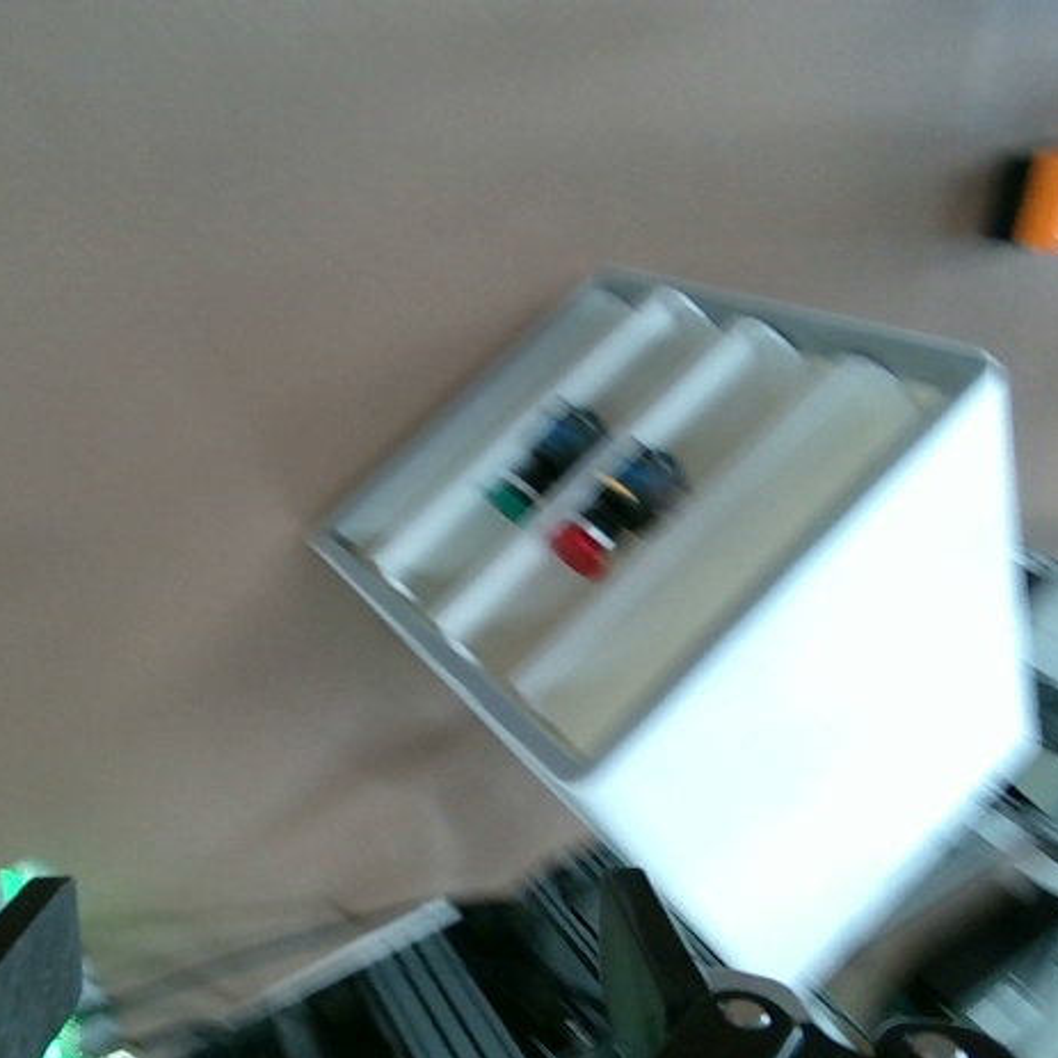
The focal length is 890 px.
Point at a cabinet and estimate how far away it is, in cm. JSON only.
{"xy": [828, 686], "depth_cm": 43.5}
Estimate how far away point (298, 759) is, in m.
0.691
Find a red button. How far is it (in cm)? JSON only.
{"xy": [581, 547], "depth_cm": 48.4}
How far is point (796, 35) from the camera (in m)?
0.617
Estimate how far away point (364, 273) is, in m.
0.543
